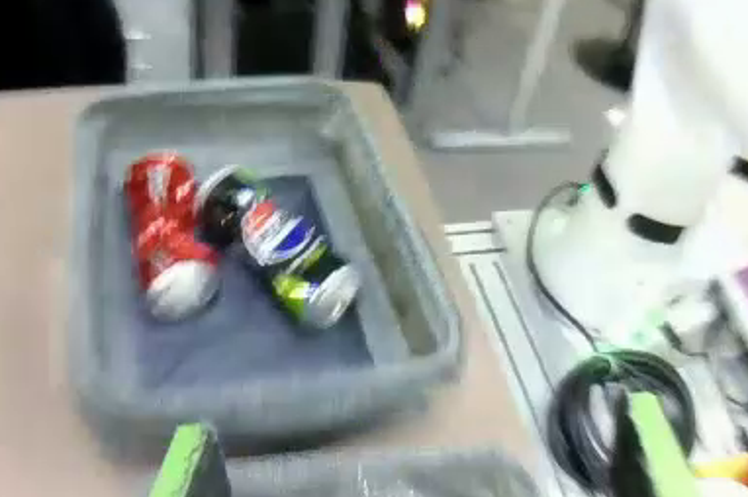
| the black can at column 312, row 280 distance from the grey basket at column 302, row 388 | 11.7 centimeters |
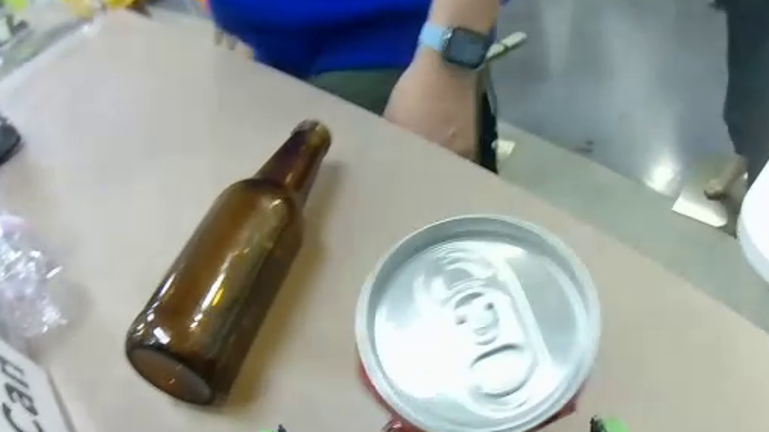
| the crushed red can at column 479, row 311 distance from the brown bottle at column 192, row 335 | 15.5 centimeters |
